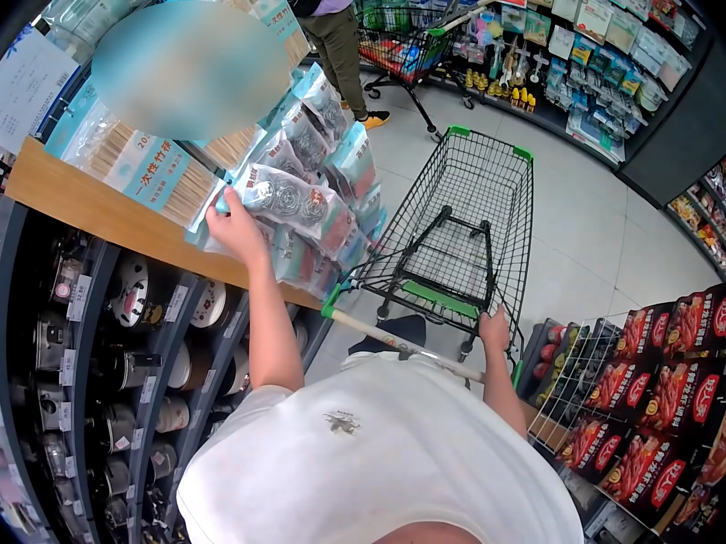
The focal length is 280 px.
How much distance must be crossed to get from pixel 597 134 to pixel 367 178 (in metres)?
1.971

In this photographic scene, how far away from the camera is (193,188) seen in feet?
1.143

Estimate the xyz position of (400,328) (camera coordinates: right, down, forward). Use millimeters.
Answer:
(128, 193, 943)

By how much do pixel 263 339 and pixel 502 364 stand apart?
0.489 m

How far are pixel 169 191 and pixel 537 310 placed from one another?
1706 mm

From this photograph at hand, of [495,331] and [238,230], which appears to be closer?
[238,230]

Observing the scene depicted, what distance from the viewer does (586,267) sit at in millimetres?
1355

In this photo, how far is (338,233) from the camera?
2.788 feet

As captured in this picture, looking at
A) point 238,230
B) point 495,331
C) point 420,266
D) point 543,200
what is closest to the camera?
point 238,230

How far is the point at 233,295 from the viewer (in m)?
0.792

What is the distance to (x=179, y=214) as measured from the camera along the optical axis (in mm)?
342

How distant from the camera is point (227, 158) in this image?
14.54 inches

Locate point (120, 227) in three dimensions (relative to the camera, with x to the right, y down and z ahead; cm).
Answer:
(-41.5, -7.9, 34.2)

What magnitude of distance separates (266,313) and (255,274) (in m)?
0.063

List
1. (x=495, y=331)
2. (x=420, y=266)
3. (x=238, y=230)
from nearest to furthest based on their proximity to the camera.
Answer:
1. (x=238, y=230)
2. (x=495, y=331)
3. (x=420, y=266)

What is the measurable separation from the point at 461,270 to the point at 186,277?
103.1 cm

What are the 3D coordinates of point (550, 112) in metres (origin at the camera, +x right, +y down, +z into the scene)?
(1.394, -1.191, 1.481)

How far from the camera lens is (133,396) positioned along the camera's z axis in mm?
611

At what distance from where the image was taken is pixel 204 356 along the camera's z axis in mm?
784

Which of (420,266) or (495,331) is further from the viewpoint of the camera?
(420,266)

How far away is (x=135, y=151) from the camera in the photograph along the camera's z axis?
0.230 meters

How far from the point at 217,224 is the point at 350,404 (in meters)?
0.324

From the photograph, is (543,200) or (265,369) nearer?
(265,369)
